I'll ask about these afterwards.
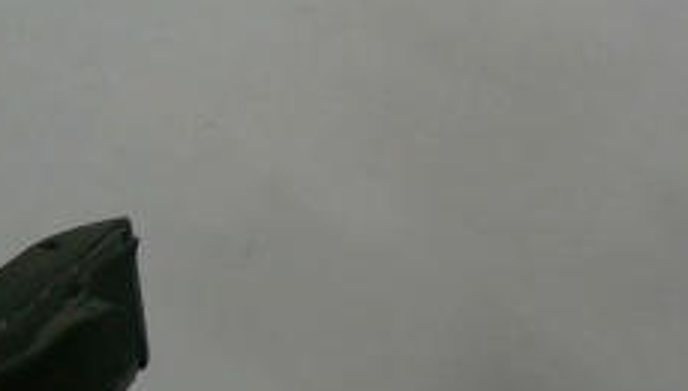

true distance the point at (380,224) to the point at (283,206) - 1.1 inches.
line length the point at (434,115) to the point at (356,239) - 1.7 inches.
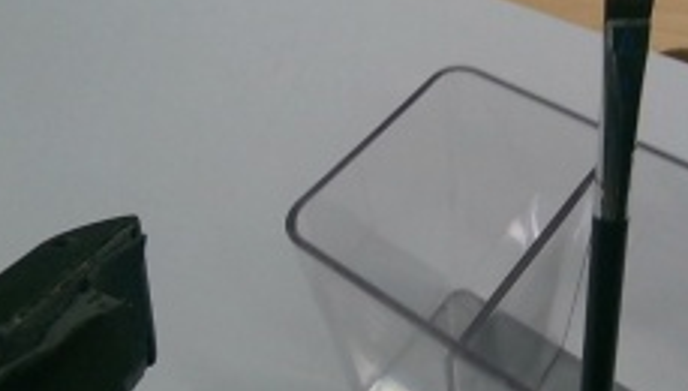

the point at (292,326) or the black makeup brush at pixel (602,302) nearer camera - The black makeup brush at pixel (602,302).
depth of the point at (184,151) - 11.8 inches.
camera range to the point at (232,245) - 10.3 inches.
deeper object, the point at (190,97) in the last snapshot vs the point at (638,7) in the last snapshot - The point at (190,97) in the last snapshot.
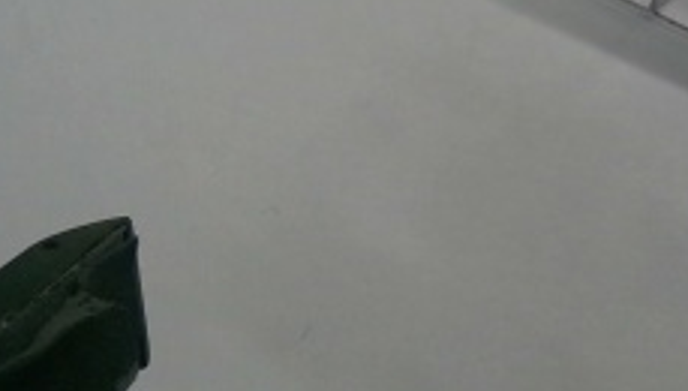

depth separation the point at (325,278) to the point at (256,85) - 1.8 inches.
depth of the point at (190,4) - 10.7 inches.
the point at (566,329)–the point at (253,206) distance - 4.1 inches.
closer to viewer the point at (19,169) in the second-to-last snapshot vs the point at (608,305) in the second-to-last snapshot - The point at (608,305) in the second-to-last snapshot.
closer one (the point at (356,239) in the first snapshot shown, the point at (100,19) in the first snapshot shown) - The point at (356,239) in the first snapshot shown.
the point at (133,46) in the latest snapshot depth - 10.3 inches.
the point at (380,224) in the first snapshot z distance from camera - 6.8 inches.
